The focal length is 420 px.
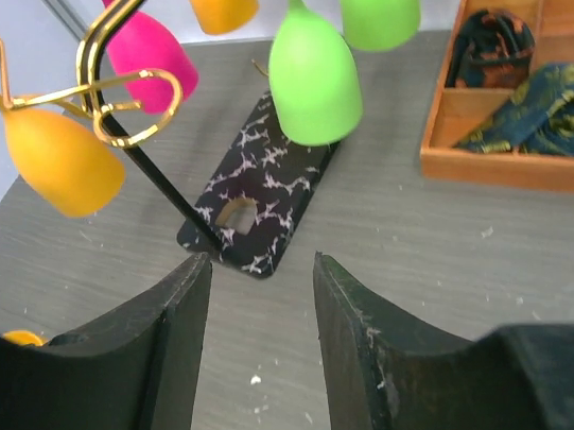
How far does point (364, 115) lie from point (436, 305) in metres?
0.27

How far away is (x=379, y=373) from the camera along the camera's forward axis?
0.213 feet

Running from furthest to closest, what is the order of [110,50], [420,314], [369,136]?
[369,136] > [110,50] > [420,314]

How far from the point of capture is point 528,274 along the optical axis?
1.271ft

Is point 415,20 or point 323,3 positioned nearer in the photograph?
point 415,20

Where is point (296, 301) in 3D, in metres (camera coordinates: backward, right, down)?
(-0.444, 0.010, 0.091)

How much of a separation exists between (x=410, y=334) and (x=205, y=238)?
0.44 meters

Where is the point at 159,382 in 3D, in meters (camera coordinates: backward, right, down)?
(-0.079, -0.025, 0.032)

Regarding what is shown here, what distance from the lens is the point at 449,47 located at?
498 millimetres

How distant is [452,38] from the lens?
50.3 cm

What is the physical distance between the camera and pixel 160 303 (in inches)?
3.73

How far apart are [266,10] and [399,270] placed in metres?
0.49

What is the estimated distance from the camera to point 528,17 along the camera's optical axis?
52.5cm

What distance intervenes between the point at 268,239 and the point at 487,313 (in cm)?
22.8

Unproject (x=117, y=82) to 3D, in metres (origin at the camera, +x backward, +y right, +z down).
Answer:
(-0.243, -0.101, -0.079)

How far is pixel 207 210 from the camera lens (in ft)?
1.71

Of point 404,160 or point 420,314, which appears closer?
point 420,314

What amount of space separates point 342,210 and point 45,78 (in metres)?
0.70

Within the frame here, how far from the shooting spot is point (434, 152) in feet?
1.41

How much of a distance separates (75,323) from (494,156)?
522 millimetres

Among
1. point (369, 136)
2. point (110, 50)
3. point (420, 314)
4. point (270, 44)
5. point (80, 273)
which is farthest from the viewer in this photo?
point (270, 44)

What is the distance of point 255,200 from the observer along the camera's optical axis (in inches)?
19.96

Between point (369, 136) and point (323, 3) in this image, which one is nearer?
point (369, 136)
